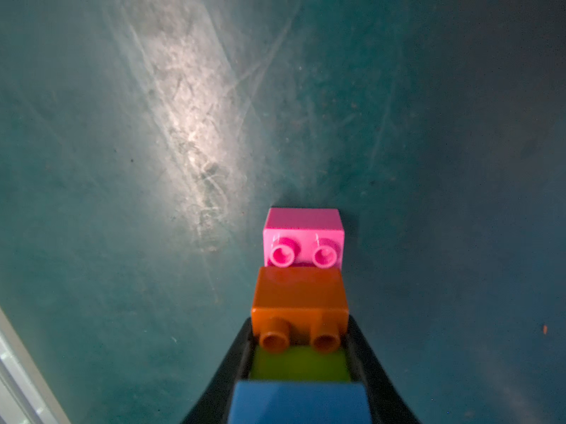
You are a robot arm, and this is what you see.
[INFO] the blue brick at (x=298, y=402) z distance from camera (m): 0.059
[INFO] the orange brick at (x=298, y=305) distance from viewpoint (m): 0.078
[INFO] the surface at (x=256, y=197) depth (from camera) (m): 0.109
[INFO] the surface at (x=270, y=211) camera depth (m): 0.106
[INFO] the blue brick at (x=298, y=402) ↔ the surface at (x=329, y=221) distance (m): 0.058
